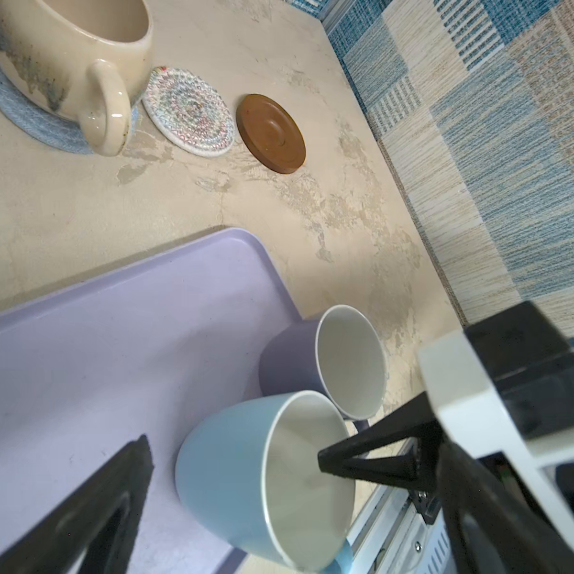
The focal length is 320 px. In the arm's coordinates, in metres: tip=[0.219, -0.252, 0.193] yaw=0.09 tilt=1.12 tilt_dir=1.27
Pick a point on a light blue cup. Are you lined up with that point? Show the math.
Light blue cup: pixel (255, 489)
Where the gripper would land, going straight down: (127, 470)
Offset right in the picture ≈ 0.035 m
Offset up in the picture ≈ -0.009 m
Picture right, in the arm's axes = (cos(yaw), sin(yaw)) = (cos(0.09), sin(0.09)) = (0.996, 0.090)
Picture up, in the arm's axes = (-sin(yaw), cos(yaw)) = (-0.090, 0.996)
Move = offset right * picture right + offset up * picture up = 0.035 * (0.996, 0.090) + (-0.009) * (-0.090, 0.996) = (0.036, -0.006) m
Target = tip + move = (0.219, -0.252) + (0.036, -0.006) = (0.255, -0.258) m
Distance to move = sqrt(0.036^2 + (-0.006)^2) = 0.036 m
Lined up (within 0.02 m)? 0.036 >= 0.02, so no
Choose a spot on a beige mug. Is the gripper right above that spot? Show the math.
Beige mug: pixel (73, 50)
Where the gripper would land, going straight down: (127, 470)
Offset right in the picture ≈ -0.104 m
Offset up in the picture ≈ 0.212 m
Picture right, in the arm's axes = (cos(yaw), sin(yaw)) = (cos(0.09), sin(0.09)) = (0.996, 0.090)
Picture up, in the arm's axes = (-sin(yaw), cos(yaw)) = (-0.090, 0.996)
Move = offset right * picture right + offset up * picture up = -0.104 * (0.996, 0.090) + 0.212 * (-0.090, 0.996) = (-0.123, 0.202) m
Target = tip + move = (0.219, -0.252) + (-0.123, 0.202) = (0.096, -0.050) m
Distance to move = sqrt((-0.123)^2 + 0.202^2) = 0.237 m
Lined up (within 0.02 m)? 0.237 >= 0.02, so no
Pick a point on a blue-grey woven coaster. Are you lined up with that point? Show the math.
Blue-grey woven coaster: pixel (48, 128)
Where the gripper would land, going straight down: (127, 470)
Offset right in the picture ≈ -0.113 m
Offset up in the picture ≈ 0.220 m
Picture right, in the arm's axes = (cos(yaw), sin(yaw)) = (cos(0.09), sin(0.09)) = (0.996, 0.090)
Picture up, in the arm's axes = (-sin(yaw), cos(yaw)) = (-0.090, 0.996)
Move = offset right * picture right + offset up * picture up = -0.113 * (0.996, 0.090) + 0.220 * (-0.090, 0.996) = (-0.132, 0.209) m
Target = tip + move = (0.219, -0.252) + (-0.132, 0.209) = (0.087, -0.043) m
Distance to move = sqrt((-0.132)^2 + 0.209^2) = 0.247 m
Lined up (within 0.02 m)? 0.247 >= 0.02, so no
